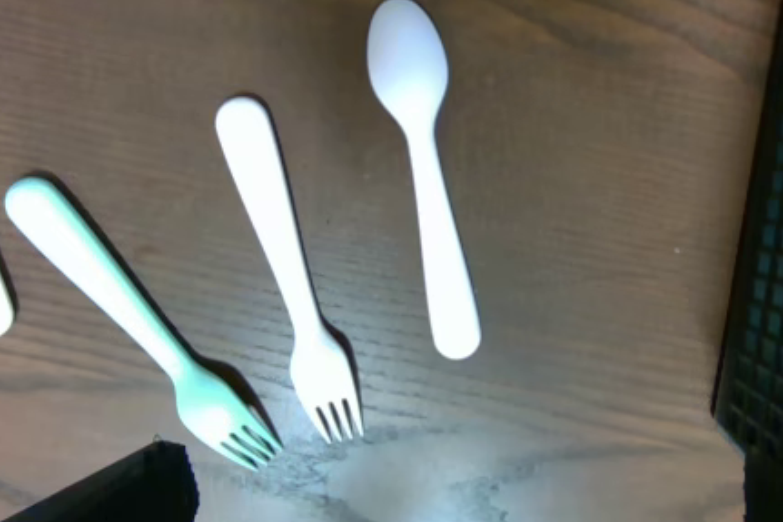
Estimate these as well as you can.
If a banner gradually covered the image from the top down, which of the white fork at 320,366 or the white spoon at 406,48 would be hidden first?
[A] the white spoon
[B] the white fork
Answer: A
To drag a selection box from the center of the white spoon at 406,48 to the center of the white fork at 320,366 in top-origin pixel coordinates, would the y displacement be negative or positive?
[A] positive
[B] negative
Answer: A
